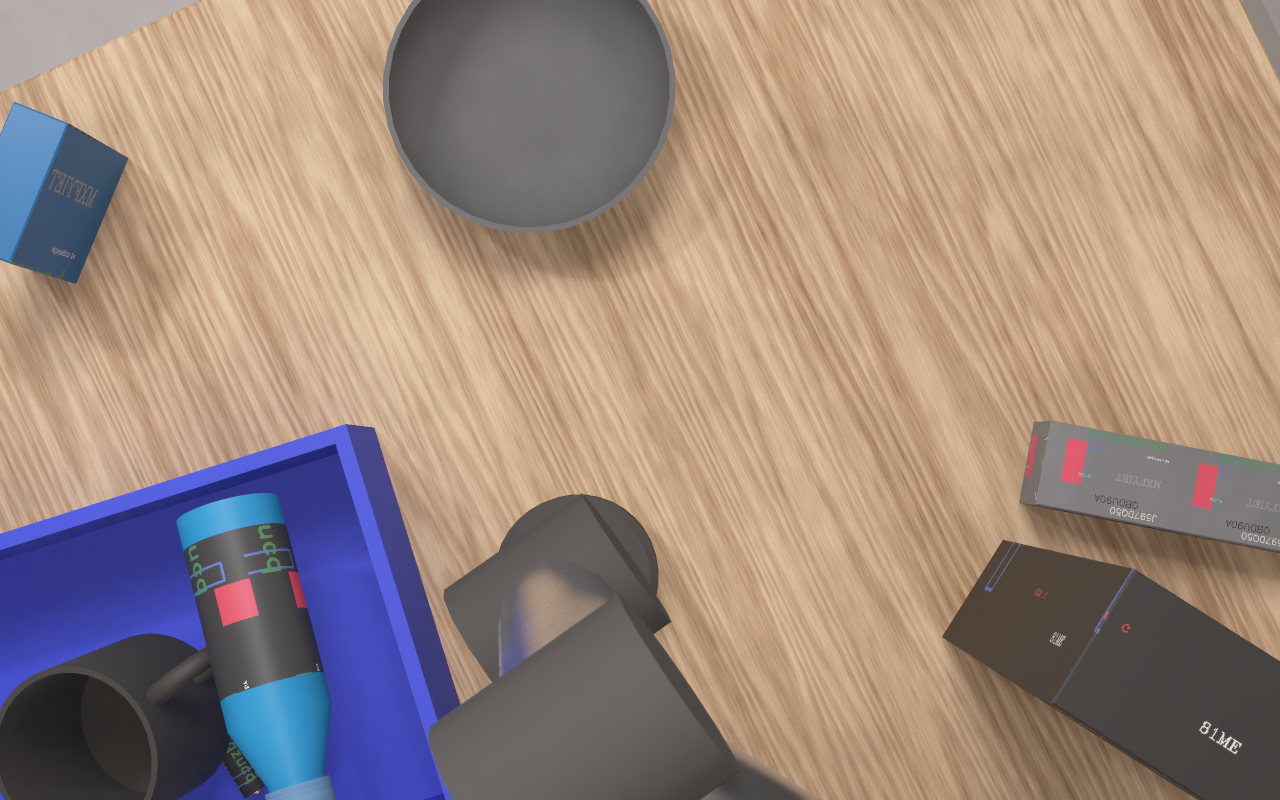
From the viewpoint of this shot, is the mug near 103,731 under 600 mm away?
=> no
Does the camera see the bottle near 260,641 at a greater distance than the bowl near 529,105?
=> no
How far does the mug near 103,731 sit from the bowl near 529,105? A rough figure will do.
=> The distance is about 394 mm.
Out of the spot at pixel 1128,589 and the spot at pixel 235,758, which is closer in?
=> The spot at pixel 1128,589 is nearer.
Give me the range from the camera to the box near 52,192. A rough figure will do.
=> About 740 mm from the camera.
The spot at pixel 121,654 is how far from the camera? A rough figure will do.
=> Estimated at 741 mm.
